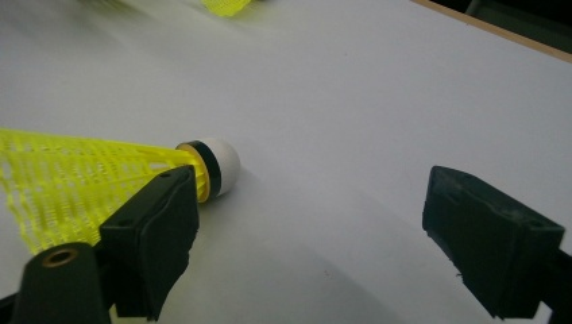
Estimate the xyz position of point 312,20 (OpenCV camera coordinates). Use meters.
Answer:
(0.026, -0.135, 0.278)

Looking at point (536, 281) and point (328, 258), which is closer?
point (536, 281)

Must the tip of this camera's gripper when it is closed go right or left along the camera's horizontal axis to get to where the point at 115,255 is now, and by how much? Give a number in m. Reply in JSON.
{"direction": "left", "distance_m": 0.044}

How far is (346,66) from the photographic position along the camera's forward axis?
0.758 feet

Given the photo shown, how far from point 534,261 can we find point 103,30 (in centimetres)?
27.8

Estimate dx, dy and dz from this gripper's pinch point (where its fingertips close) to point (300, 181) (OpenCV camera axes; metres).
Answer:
(-0.001, 0.001, 0.039)

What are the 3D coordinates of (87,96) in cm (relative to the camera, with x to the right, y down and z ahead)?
(-11.7, -3.9, 17.2)

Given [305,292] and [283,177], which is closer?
[305,292]

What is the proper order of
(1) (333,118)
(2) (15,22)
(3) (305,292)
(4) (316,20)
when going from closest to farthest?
(3) (305,292) → (1) (333,118) → (2) (15,22) → (4) (316,20)

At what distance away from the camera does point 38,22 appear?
8.54 inches

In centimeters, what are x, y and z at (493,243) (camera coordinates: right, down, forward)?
(5.0, 1.9, 6.9)

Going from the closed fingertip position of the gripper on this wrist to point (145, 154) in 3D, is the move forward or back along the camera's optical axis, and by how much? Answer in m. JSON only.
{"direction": "back", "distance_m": 0.021}

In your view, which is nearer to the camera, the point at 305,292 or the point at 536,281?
the point at 536,281

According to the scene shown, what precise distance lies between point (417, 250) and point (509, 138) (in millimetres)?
126

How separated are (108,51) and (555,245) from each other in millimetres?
249

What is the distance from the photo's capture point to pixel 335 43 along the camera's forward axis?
0.832ft

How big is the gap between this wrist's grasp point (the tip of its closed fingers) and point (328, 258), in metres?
0.037

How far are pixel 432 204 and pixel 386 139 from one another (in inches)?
3.72

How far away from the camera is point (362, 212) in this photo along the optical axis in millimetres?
143

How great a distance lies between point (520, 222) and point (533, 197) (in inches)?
5.27

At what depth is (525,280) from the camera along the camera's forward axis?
65mm

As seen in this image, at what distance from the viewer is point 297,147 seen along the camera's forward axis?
167 mm

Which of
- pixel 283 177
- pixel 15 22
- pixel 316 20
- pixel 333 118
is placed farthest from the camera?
pixel 316 20

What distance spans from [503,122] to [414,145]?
8.4cm

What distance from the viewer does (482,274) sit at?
7.3 centimetres

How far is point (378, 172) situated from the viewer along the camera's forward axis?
16.3 cm

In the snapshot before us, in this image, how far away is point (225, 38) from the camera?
237 millimetres
